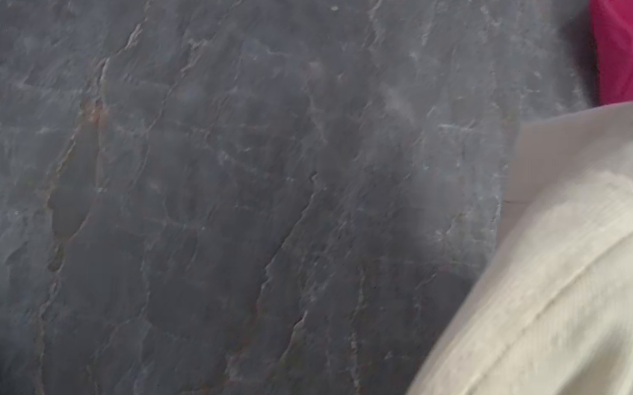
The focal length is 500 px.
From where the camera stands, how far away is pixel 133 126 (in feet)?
0.81

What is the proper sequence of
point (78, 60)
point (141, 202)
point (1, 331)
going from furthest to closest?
1. point (78, 60)
2. point (141, 202)
3. point (1, 331)

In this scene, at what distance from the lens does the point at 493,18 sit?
1.046 ft

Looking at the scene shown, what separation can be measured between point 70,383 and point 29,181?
81mm

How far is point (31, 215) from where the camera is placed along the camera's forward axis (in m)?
0.22

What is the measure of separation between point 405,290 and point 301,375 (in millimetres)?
63

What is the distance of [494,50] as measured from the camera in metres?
0.31

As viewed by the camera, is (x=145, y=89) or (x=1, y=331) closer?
(x=1, y=331)

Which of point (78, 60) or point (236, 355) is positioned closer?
point (236, 355)

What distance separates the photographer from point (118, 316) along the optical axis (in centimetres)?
20.9

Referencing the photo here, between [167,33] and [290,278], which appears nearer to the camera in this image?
[290,278]

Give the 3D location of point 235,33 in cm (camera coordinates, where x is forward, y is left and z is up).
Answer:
(27.6, 3.9, 7.4)

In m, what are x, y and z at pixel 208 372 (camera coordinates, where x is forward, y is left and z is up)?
(0.205, 0.044, -0.068)

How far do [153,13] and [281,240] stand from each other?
0.12 meters

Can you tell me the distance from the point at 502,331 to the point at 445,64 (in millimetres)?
239

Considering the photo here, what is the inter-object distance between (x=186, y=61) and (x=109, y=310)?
0.12m

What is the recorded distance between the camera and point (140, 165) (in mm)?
238

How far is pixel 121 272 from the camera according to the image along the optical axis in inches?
8.52

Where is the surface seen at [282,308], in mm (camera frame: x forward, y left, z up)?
(221, 14, -47)

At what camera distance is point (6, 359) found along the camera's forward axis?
0.20m

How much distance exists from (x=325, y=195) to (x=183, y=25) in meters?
0.10

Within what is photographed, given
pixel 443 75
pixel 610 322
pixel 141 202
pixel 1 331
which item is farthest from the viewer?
pixel 443 75

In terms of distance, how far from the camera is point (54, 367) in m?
0.20
